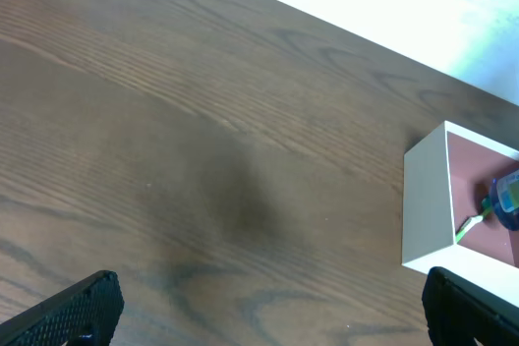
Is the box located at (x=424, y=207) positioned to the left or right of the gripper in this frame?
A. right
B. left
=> A.
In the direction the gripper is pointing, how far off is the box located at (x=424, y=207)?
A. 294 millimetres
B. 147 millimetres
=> A.
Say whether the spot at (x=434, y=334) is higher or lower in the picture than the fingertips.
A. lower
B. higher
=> A.
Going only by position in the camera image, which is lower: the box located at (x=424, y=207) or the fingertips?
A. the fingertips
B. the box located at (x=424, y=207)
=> A.
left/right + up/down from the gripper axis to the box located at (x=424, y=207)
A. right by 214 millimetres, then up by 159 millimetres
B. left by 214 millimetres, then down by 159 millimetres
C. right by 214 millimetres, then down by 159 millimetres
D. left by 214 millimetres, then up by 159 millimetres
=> C.
